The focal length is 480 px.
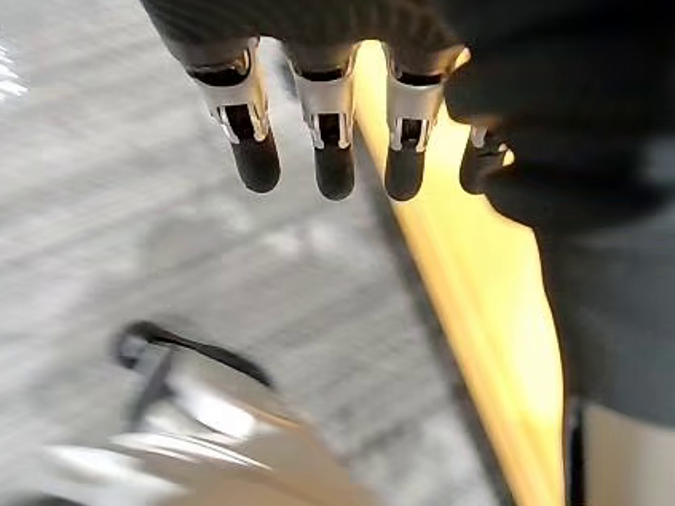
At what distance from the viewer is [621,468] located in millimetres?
63

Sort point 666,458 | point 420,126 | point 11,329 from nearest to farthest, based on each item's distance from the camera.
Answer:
point 666,458
point 420,126
point 11,329

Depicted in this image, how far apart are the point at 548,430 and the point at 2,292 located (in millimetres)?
563

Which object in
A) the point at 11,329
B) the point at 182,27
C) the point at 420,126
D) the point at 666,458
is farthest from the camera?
the point at 11,329

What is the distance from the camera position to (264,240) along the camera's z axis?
592 mm

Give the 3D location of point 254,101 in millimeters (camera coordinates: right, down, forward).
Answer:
(-23, -43, 139)

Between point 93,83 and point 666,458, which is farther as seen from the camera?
point 93,83

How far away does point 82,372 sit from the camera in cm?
52.8

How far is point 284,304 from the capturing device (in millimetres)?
586

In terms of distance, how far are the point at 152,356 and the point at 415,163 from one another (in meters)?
0.450

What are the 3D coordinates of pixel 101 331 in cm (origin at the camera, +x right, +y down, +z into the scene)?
(-25.6, 8.6, 53.9)

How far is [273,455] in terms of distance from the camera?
255 millimetres

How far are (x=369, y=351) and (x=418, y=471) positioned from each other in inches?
6.42

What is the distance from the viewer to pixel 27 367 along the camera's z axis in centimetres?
51.6

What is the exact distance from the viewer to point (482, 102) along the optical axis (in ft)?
0.208

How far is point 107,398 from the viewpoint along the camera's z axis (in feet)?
1.734

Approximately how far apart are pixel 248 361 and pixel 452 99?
1.748 ft

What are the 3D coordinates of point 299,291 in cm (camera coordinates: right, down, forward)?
(-4.6, 4.8, 59.3)

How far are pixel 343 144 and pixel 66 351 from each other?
488mm

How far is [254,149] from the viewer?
155mm

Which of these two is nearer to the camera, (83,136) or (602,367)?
(602,367)

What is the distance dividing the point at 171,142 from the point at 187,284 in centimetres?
16.9

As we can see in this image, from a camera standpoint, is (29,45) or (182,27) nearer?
(182,27)
